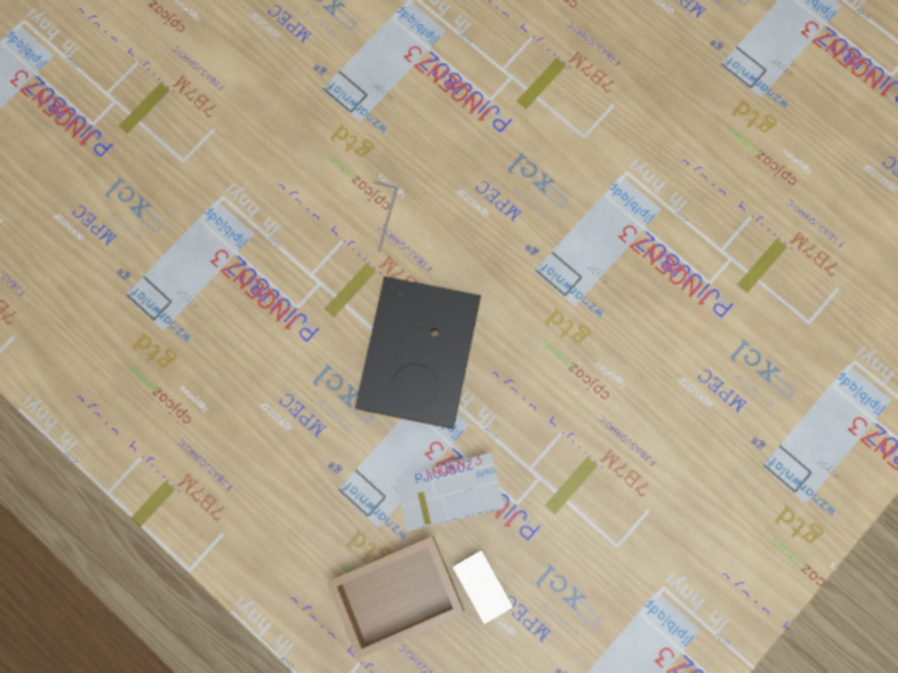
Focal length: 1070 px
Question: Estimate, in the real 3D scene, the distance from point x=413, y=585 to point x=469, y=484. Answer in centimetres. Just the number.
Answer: 11.8

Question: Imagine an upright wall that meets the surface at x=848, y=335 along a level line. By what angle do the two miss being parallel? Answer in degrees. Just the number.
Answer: 90

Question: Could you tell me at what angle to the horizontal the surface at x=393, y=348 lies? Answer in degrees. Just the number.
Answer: 0

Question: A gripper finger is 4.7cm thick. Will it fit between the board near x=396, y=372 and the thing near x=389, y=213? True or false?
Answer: False.

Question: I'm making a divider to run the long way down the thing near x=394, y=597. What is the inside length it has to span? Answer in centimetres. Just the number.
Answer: 9.5

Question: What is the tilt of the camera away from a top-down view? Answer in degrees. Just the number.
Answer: 10

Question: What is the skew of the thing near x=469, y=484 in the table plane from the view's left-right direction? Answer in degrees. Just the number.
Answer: 13

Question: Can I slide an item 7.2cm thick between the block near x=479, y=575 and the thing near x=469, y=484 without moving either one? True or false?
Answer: False.

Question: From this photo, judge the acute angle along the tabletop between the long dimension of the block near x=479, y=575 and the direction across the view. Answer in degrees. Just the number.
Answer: 61

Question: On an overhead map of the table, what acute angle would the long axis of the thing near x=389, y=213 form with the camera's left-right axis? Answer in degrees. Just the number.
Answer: 75

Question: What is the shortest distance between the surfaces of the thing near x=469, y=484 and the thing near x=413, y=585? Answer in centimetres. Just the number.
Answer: 1.0

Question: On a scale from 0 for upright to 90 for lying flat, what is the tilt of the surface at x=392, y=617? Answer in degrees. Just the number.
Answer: 90

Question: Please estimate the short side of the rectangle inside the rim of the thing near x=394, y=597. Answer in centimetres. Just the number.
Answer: 6.3

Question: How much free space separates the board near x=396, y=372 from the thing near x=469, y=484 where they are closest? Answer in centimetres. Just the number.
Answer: 3.4

